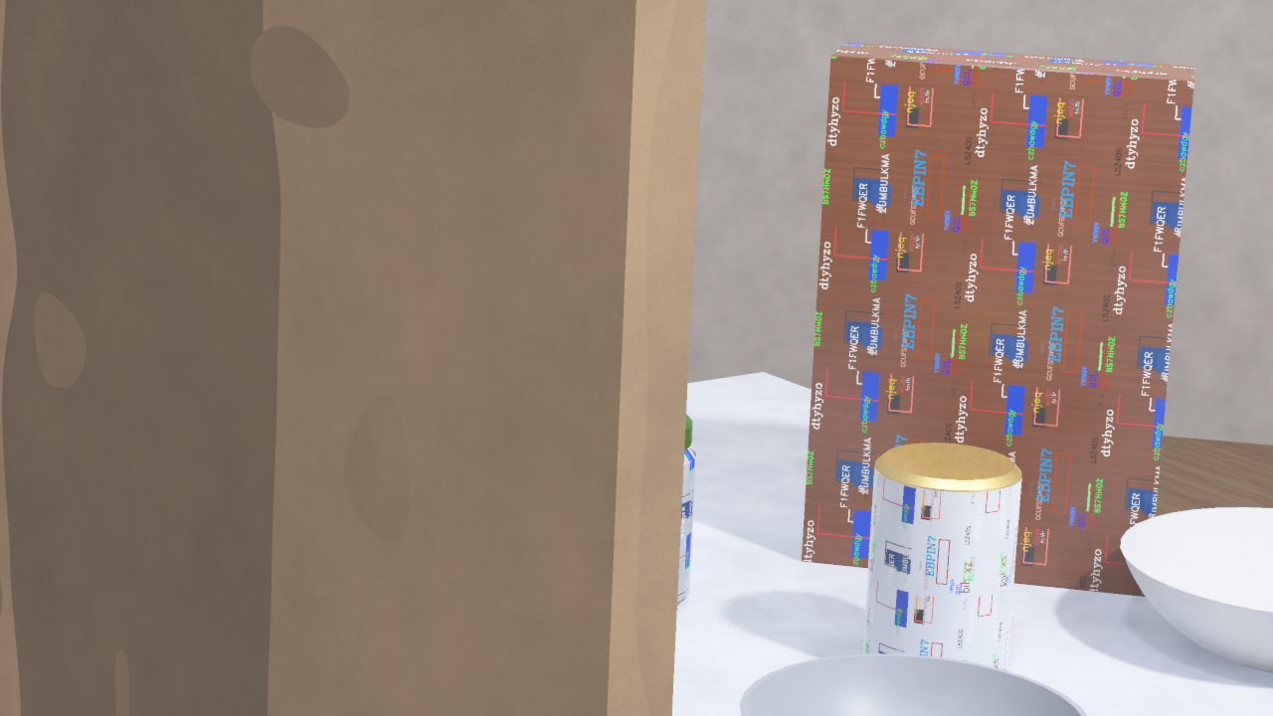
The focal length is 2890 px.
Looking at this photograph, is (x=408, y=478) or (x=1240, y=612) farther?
(x=1240, y=612)

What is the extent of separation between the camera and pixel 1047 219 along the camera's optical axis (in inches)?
61.51

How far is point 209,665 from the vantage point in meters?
0.875

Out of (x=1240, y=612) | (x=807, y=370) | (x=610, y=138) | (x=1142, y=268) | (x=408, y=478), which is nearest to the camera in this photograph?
(x=610, y=138)

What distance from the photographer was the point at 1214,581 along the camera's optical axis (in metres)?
1.582

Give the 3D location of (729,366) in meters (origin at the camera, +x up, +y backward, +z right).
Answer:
(-0.013, -4.462, 0.144)

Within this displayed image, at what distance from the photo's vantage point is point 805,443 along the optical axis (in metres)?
1.874

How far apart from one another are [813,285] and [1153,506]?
2.826m

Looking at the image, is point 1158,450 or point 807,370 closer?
point 1158,450

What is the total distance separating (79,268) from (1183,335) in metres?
3.551

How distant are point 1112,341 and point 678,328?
3.010ft

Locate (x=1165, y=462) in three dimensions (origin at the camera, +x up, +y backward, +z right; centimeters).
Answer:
(-15.4, -422.5, 77.4)

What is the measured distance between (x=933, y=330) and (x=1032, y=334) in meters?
0.054

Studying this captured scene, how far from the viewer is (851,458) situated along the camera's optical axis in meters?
1.617

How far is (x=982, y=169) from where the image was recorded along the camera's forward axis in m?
1.563

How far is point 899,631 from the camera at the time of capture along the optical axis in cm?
144.5

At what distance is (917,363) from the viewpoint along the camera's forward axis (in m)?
1.596

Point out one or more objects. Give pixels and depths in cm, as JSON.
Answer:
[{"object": "box", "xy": [999, 289], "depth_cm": 157.7}]
